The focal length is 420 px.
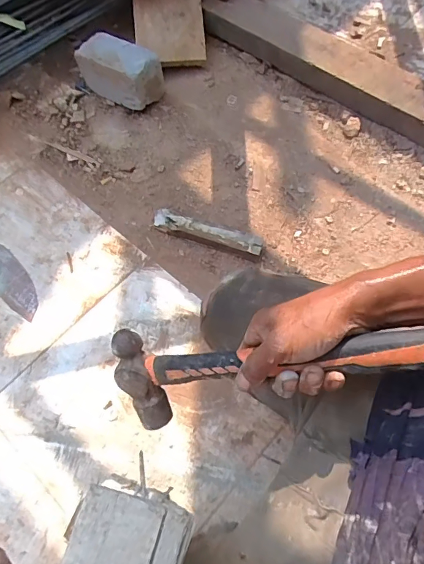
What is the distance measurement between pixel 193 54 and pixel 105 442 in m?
0.86

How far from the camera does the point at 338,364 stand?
1.191 ft

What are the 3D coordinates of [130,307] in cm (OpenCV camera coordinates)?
(-15.2, 4.7, 78.2)

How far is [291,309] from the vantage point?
369 mm

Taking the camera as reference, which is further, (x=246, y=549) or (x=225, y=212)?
(x=225, y=212)

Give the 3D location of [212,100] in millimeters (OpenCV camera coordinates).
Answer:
(2, -426, 979)

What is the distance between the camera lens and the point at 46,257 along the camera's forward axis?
83.5cm

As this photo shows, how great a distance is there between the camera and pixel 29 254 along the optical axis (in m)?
0.84

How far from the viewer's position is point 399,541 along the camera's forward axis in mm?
363

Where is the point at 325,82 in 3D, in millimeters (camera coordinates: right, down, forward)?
(257, -452, 947)

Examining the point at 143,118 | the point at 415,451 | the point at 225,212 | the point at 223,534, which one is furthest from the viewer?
the point at 143,118

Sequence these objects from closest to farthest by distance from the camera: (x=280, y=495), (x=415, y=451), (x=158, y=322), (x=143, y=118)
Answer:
1. (x=415, y=451)
2. (x=280, y=495)
3. (x=158, y=322)
4. (x=143, y=118)

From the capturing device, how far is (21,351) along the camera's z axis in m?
0.75

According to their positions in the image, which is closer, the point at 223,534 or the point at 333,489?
the point at 333,489

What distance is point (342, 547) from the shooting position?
381 mm

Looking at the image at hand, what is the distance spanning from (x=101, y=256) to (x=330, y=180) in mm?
504

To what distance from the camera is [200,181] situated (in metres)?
0.90

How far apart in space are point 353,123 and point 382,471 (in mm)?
790

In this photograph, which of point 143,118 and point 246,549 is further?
point 143,118

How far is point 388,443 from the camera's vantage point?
0.39 m

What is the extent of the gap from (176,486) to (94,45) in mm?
900

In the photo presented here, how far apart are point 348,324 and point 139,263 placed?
53.9 centimetres

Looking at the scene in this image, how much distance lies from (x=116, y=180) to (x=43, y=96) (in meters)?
0.30
